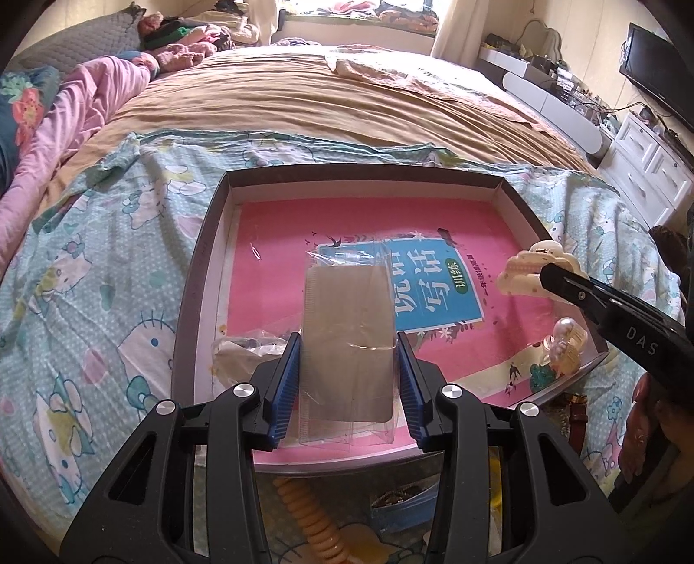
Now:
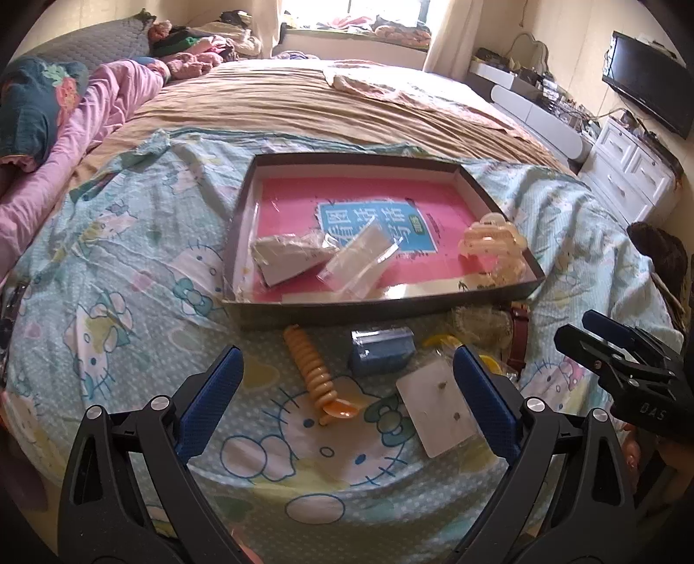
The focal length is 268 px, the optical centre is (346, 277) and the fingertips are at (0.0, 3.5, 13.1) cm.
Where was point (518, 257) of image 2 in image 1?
[580, 321]
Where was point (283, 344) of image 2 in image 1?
[274, 486]
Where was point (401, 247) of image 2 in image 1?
[438, 319]
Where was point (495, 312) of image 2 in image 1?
[552, 414]
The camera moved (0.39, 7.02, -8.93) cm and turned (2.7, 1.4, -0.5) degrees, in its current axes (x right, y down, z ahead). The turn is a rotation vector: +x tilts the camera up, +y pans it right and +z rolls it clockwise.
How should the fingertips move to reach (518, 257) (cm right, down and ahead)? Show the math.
In image 1: (580, 321)
Lens distortion: too large to triangulate
Estimated depth: about 23.9 cm
Right of the camera: about 18.1 cm
Down from the camera: about -2.1 cm
Offset = (right, down, depth) - fingertips = (18.1, -2.1, 23.9) - (0.0, 3.5, 13.1) = (18.1, -5.6, 10.8) cm
Is that point where the fingertips would close? no
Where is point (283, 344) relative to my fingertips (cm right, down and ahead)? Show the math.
In image 1: (274, 486)
Lens distortion: too large to triangulate
Estimated depth: about 19.3 cm
Right of the camera: about -4.8 cm
Down from the camera: about 5.0 cm
Offset = (right, down, depth) - fingertips = (-4.8, 5.0, 19.3) - (0.0, 3.5, 13.1) = (-4.8, 1.5, 6.2) cm
Is that point where the fingertips would close? no
